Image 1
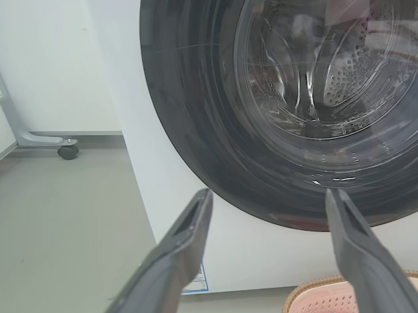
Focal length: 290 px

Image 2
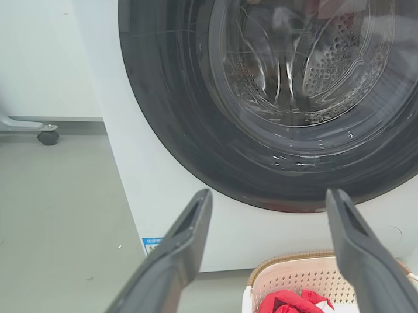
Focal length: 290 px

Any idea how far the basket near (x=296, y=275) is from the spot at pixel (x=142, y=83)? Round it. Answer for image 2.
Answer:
Roughly 41 cm.
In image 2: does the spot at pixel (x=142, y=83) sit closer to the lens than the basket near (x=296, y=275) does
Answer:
Yep.
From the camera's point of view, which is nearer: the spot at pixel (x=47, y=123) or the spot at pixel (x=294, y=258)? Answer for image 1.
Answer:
The spot at pixel (x=294, y=258).
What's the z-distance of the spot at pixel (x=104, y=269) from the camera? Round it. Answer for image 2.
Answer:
Roughly 69 cm.
